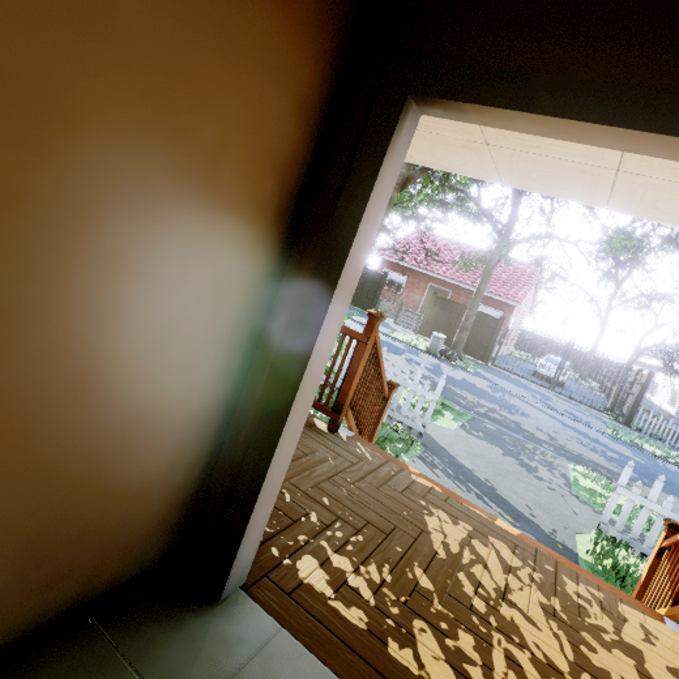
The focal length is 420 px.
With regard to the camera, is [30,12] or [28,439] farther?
[28,439]

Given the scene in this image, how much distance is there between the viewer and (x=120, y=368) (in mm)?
1263

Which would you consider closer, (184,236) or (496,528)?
(184,236)

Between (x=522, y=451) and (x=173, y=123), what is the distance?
9.41 meters

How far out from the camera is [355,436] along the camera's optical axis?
13.3 feet

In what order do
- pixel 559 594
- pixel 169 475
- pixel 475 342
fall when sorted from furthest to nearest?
pixel 475 342 > pixel 559 594 > pixel 169 475

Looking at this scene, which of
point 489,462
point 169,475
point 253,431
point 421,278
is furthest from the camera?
point 421,278

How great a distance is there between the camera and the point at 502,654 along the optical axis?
2040mm

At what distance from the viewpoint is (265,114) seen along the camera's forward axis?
129cm

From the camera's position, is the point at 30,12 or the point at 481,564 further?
the point at 481,564

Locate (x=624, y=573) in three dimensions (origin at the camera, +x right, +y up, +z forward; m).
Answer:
(3.39, -2.77, 4.91)

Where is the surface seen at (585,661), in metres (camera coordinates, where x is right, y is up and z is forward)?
(1.28, -1.66, 2.18)

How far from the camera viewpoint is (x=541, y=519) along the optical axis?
5745 millimetres

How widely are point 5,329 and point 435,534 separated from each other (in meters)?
2.67

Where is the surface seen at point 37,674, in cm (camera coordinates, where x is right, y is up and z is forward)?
(-90, -100, 137)

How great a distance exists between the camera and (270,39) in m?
1.20

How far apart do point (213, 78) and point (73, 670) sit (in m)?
1.82

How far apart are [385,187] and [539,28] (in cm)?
69

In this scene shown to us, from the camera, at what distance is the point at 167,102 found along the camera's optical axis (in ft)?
3.42

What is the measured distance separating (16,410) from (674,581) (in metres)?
4.27

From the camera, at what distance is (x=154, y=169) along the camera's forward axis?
1089 mm

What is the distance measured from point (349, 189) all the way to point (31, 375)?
3.67 ft

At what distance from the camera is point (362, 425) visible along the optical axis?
4.50m
